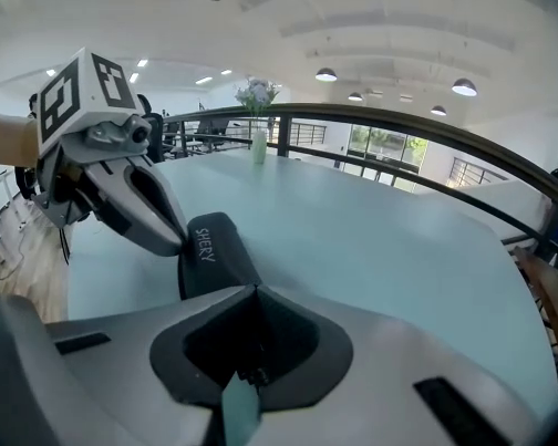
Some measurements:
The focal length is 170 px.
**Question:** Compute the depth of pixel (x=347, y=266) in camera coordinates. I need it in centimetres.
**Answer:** 22.3 centimetres

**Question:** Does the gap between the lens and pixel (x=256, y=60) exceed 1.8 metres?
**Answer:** yes

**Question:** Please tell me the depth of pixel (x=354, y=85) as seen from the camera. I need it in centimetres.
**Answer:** 445.7 centimetres

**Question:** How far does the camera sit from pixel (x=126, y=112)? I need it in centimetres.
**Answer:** 9.1 centimetres

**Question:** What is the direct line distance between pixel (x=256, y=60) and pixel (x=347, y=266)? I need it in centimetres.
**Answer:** 478.7 centimetres

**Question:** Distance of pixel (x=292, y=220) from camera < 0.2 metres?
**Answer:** no

